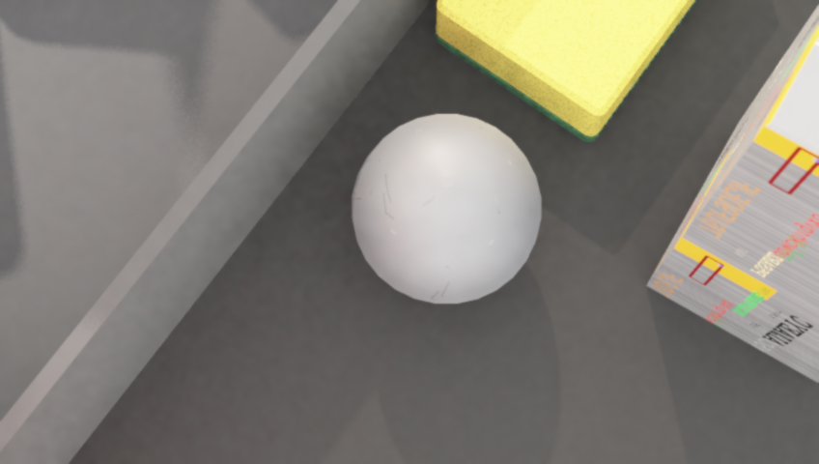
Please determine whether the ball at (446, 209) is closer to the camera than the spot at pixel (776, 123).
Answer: no
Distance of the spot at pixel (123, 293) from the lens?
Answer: 43.8 centimeters
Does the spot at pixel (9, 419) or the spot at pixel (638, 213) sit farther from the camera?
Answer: the spot at pixel (638, 213)
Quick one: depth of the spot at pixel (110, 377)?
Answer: 47.9 centimeters
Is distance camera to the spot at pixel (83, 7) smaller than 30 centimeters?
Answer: no
